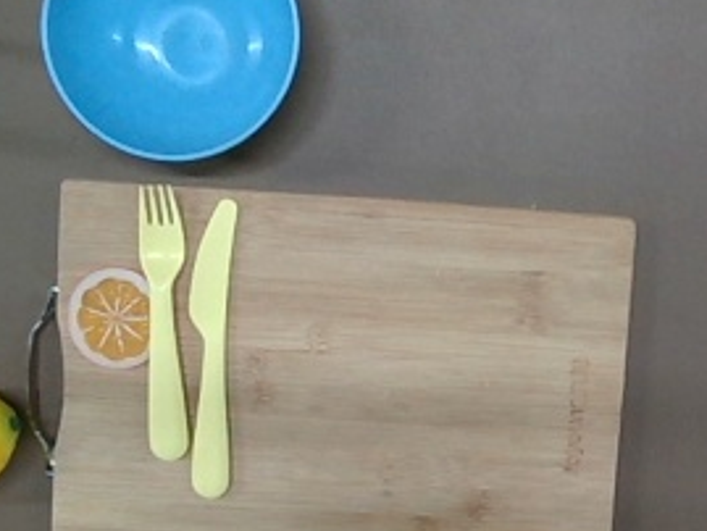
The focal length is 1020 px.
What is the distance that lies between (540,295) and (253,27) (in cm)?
22.0

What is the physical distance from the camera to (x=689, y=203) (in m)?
0.575

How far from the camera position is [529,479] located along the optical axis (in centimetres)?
59.0

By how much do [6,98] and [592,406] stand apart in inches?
14.96

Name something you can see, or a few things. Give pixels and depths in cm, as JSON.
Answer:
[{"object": "board", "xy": [377, 406], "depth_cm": 59.7}]

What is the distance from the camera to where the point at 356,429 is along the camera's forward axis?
59.9cm

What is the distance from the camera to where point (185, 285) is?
23.69 inches

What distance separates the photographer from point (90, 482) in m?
0.620

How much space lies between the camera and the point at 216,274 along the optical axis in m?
0.598

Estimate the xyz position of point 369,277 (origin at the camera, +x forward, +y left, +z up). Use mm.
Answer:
(591, -10, -7)

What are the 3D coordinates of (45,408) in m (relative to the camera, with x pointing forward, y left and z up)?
(0.630, 0.177, -0.084)

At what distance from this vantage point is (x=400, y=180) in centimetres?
59.5

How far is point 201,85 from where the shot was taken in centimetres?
59.5

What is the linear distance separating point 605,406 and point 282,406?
0.188m

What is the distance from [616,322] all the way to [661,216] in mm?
67
